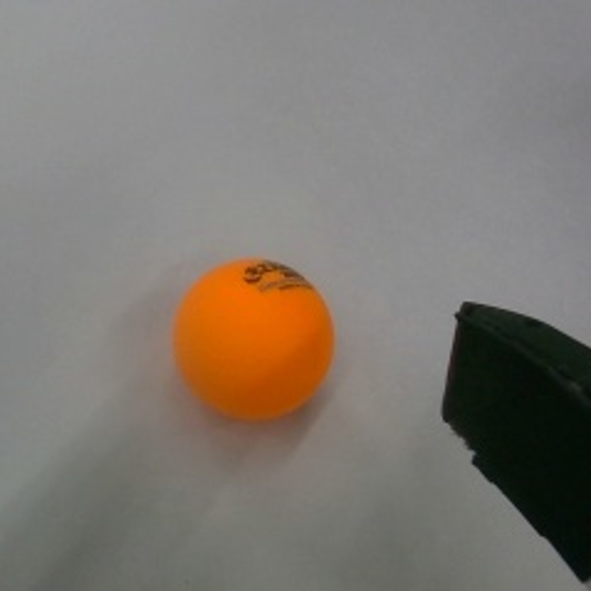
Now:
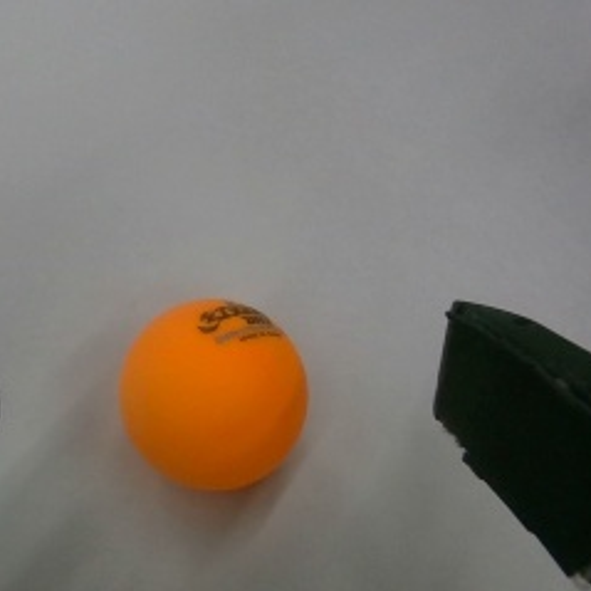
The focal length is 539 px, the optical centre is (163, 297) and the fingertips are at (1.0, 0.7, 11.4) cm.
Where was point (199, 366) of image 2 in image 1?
[243, 311]
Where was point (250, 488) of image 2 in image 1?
[283, 418]
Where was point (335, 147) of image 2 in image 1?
[355, 134]
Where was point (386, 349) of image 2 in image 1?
[403, 312]
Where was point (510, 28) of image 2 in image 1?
[521, 26]
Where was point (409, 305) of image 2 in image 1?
[423, 273]
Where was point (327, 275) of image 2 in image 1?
[349, 246]
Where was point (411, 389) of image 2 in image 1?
[425, 350]
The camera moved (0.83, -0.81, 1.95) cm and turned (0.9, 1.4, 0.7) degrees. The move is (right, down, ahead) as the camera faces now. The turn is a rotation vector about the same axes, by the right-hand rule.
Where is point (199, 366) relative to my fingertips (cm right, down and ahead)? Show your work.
In image 1: (243, 311)
Lens distortion: small
With the camera's turn undone = (243, 311) rotated by (-0.9, -1.4, -0.7) degrees = (230, 319)
Parallax in y = 319 - 366 = -47 px
Pixels from centre = 319 - 297 = 22 px
Depth = (focal length * move down - pixels from centre * move ahead) / parallax = (539 * (-0.81) - 22 * 1.95) / (-47) = (-436.59 - 42.9) / (-47) = -479.49 / (-47) = 10.2 cm
Right of the camera = (x - centre x) * depth / focal length = (199 - 163) * 10.2 / 539 = 0.7 cm
Down from the camera = (y - centre y) * depth / focal length = (366 - 297) * 10.2 / 539 = 1.3 cm
From the fingertips = (right, down, depth) - fingertips = (0.7, 1.3, 10.2) - (1.0, 0.7, 11.4) = (-0.3, 0.6, -1.2) cm
Would closing now pinch that exact spot? yes
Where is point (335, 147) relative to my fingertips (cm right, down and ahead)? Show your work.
In image 1: (355, 134)
Lens distortion: small
With the camera's turn undone = (355, 134) rotated by (-0.9, -1.4, -0.7) degrees = (338, 142)
Parallax in y = 142 - 147 = -5 px, too small to triangulate
Depth: about 19.6 cm
Right of the camera = (x - centre x) * depth / focal length = (335 - 163) * 19.6 / 539 = 6.3 cm
Down from the camera = (y - centre y) * depth / focal length = (147 - 297) * 19.6 / 539 = -5.5 cm
From the fingertips = (right, down, depth) - fingertips = (6.3, -5.5, 19.6) - (1.0, 0.7, 11.4) = (5.3, -6.2, 8.2) cm
Would closing now pinch that exact spot? no
